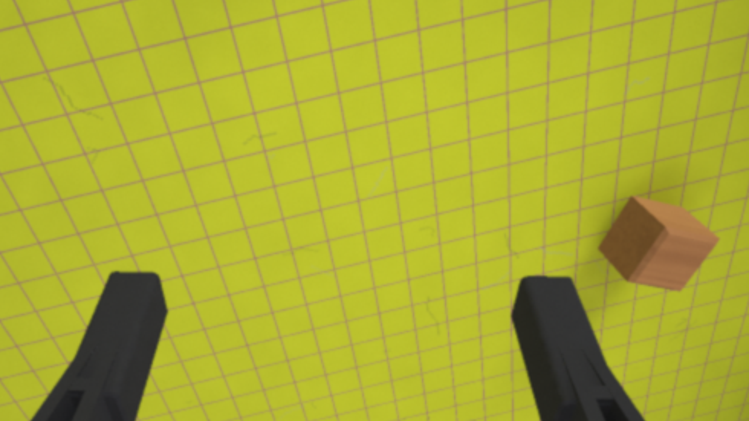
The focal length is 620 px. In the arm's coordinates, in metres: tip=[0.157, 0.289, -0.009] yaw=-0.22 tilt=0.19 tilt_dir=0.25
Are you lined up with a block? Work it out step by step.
Block: at (656, 244)
Spot straight below the gripper: (298, 143)
Gap right in the picture ~ 0.109 m
Gap up in the picture ~ -0.033 m
Picture right, in the arm's axes = (cos(yaw), sin(yaw)) = (cos(-0.22), sin(-0.22)) = (0.976, -0.218)
Picture up, in the arm's axes = (-sin(yaw), cos(yaw)) = (0.218, 0.976)
Move = gap right * picture right + gap up * picture up = 0.109 * (0.976, -0.218) + (-0.033) * (0.218, 0.976) = (0.099, -0.056) m
New position = tip + move = (0.157, 0.289) + (0.099, -0.056) = (0.256, 0.233) m
Distance to move = sqrt(0.099**2 + (-0.056)**2) = 0.114 m
Lined up (within 0.02 m)? 0.114 >= 0.02, so no
